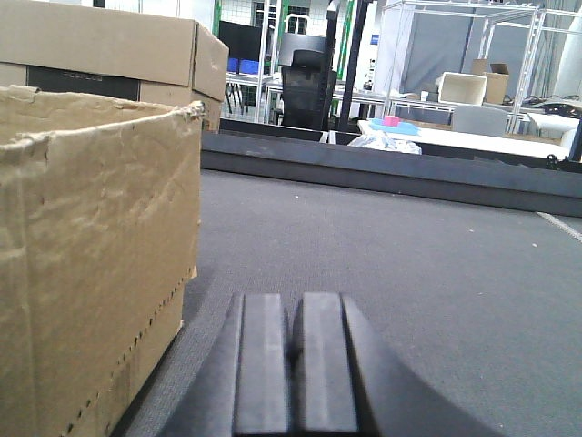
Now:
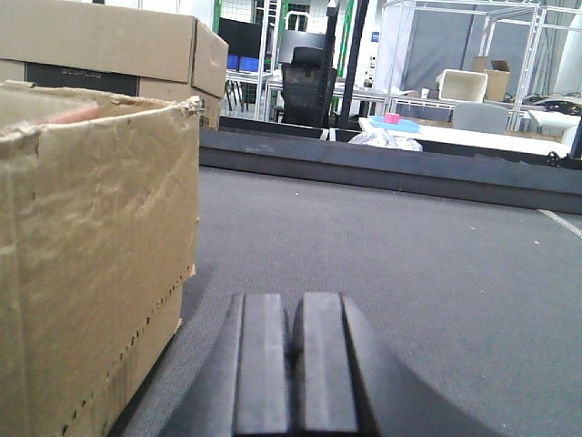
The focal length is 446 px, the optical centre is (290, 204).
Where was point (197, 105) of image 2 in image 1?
[199, 109]
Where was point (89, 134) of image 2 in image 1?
[95, 140]
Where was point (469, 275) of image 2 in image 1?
[468, 277]
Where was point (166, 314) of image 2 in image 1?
[168, 316]
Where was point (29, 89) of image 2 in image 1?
[34, 94]
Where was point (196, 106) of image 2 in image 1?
[198, 110]
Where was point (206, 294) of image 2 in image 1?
[207, 296]
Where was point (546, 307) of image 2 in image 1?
[543, 309]
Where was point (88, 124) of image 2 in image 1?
[95, 130]
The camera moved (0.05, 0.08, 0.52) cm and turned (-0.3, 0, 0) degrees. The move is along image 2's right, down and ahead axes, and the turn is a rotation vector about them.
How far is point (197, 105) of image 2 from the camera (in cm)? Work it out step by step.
In image 1: (199, 109)
Lens distortion: small
Without the rotation = (199, 109) rotated by (0.3, 0, 0) degrees = (199, 107)
Shift in x = 199 - 197 = 2 px, too small to triangulate
Estimated depth ≈ 34.6 cm
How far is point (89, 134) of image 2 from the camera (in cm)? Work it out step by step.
In image 1: (95, 140)
Lens distortion: small
Without the rotation = (95, 140) rotated by (0.3, 0, 0) degrees = (95, 138)
Shift in x = 95 - 89 = 6 px, too small to triangulate
Estimated depth ≈ 19.2 cm
